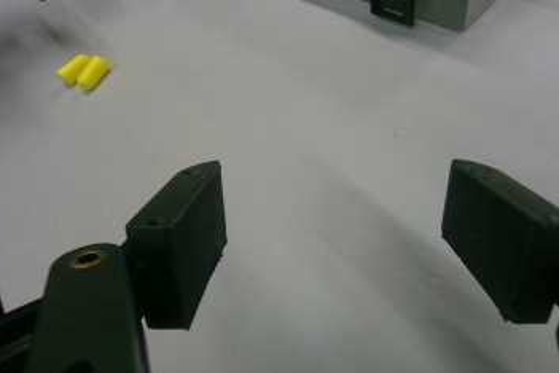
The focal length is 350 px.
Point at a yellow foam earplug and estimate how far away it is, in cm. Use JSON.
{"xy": [97, 67], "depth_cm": 24.2}
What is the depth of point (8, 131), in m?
0.250
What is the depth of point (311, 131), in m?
0.171
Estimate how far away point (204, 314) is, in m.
0.141
